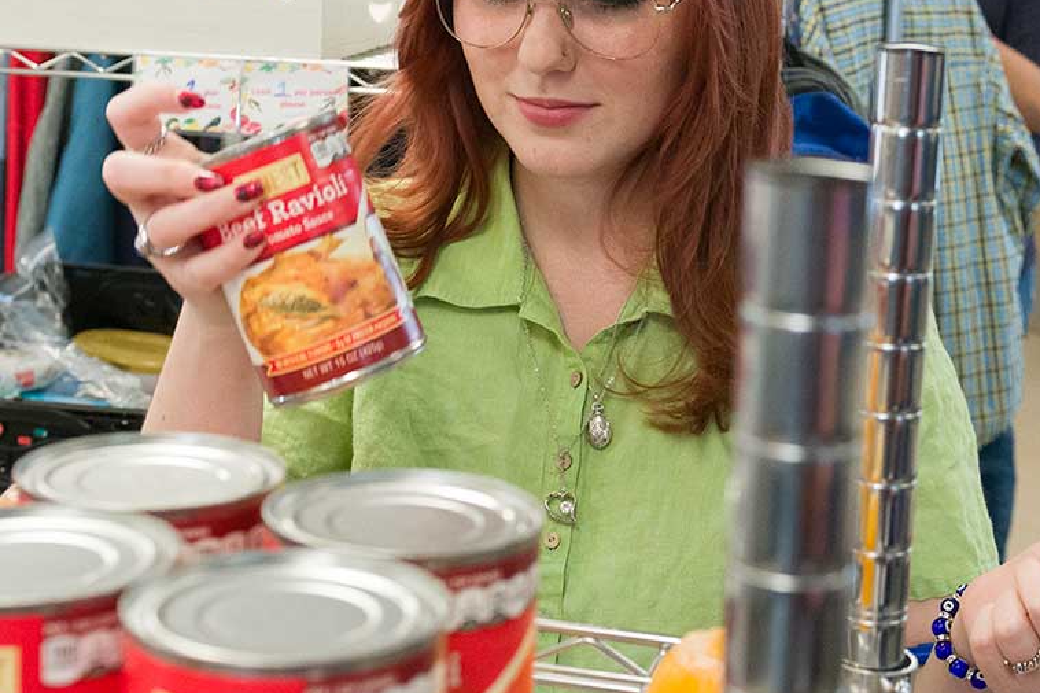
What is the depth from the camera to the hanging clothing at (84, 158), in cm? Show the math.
Edge pixels: (85, 77), (80, 265)
True size parallel to the image plane: about 33.7 cm
Apparent size = sqrt((85 - 80)^2 + (265 - 77)^2) = 188 px
Focal length: about 1730 px
Depth = focal length * true size / apparent size = 1730 * 33.7 / 188 = 310.1 cm
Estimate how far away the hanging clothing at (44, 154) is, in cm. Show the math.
Edge pixels: (62, 77), (21, 255)
True size parallel to the image plane: about 33.7 cm
Apparent size = sqrt((62 - 21)^2 + (255 - 77)^2) = 183 px
Depth = focal length * true size / apparent size = 1730 * 33.7 / 183 = 318.6 cm
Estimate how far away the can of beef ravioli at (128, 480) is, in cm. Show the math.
Edge pixels: (17, 461), (261, 530)
True size parallel to the image plane: about 11.4 cm
Apparent size = sqrt((261 - 17)^2 + (530 - 461)^2) = 254 px
Depth = focal length * true size / apparent size = 1730 * 11.4 / 254 = 77.6 cm
